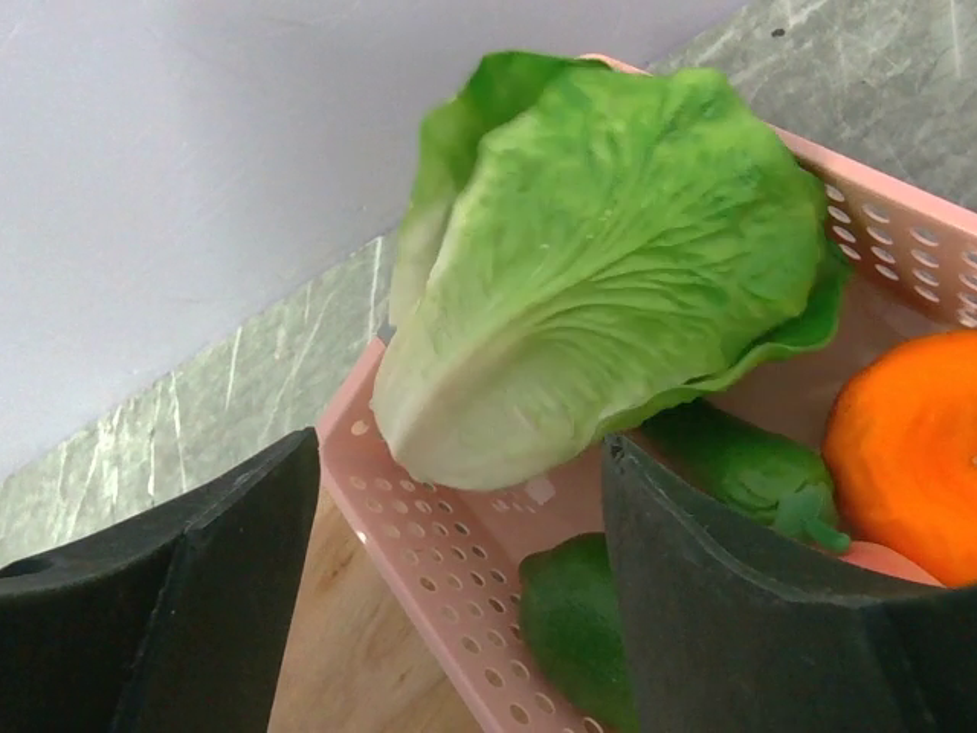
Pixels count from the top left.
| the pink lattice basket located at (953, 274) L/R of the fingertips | right |
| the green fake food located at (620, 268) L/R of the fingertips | right |
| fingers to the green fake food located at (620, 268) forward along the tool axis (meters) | 0.059 |
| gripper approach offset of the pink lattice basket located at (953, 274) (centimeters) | 6.6 |
